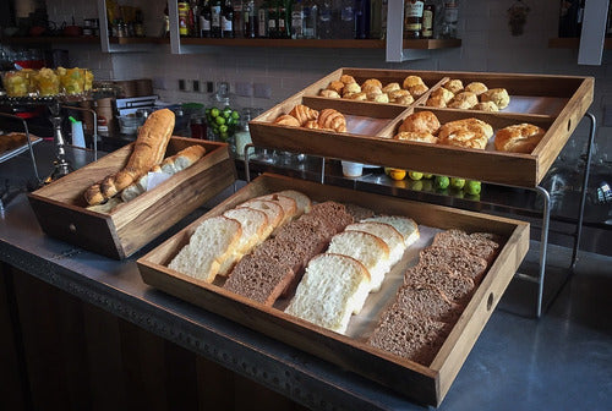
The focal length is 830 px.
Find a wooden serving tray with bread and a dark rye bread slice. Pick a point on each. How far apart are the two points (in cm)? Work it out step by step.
Wooden serving tray with bread: pixel (347, 269), depth ≈ 134.4 cm
Dark rye bread slice: pixel (409, 335), depth ≈ 120.9 cm
Difference in the image plane ≈ 12.0 cm
Depth difference = 134.4 - 120.9 = 13.5 cm
Total distance = √(difference in the image plane² + depth difference²) = √(12.0² + 13.5²) = 18.1 cm
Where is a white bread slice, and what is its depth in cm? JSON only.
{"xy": [329, 291], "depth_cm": 130.5}
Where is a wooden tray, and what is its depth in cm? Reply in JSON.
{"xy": [335, 343], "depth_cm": 119.2}
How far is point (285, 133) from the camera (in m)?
1.505
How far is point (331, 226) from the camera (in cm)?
151.1
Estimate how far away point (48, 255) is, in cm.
160.2
